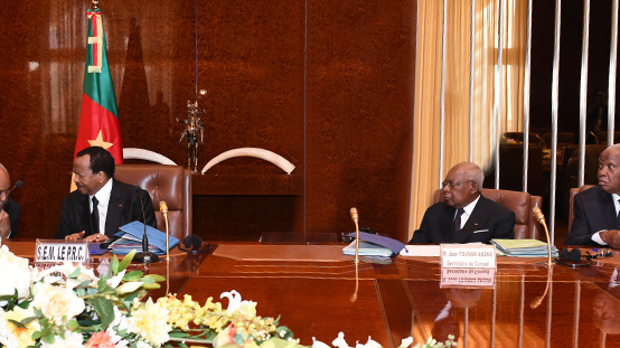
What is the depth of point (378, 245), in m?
3.020
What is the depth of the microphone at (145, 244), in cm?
283.0
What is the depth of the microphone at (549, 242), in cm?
284.8
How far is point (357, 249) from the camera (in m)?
2.881
